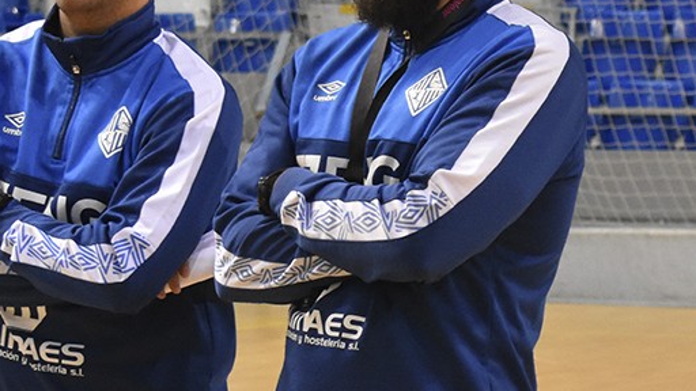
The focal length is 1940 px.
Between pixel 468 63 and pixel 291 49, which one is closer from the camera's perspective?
pixel 468 63

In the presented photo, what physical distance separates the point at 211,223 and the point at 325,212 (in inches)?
20.0

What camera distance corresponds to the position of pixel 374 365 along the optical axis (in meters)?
3.03

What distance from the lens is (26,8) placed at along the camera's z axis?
1410 cm

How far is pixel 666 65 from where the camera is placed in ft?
46.0

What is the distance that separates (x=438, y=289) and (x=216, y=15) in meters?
11.0

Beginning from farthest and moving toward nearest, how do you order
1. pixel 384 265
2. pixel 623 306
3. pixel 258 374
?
pixel 623 306 > pixel 258 374 > pixel 384 265

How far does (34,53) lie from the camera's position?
3.66 meters

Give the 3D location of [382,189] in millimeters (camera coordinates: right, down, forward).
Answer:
(55, -10, 3109)

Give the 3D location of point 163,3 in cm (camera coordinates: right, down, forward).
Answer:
(-130, -136, 1367)

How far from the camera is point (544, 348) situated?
10348mm

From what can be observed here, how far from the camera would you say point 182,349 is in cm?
350

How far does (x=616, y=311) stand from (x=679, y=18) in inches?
117

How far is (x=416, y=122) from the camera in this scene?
10.4 feet

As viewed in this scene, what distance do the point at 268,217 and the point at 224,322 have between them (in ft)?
1.20

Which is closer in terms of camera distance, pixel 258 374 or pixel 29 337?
pixel 29 337

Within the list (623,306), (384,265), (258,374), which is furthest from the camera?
(623,306)

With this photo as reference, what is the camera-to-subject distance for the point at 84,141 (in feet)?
11.6

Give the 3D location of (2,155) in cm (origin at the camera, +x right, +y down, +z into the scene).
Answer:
(-65, -8, 363)

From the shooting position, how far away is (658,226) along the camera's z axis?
40.6 feet

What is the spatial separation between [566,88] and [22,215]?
1.03 metres

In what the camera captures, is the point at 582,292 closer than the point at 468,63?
No

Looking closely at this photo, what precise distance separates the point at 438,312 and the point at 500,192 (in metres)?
0.21
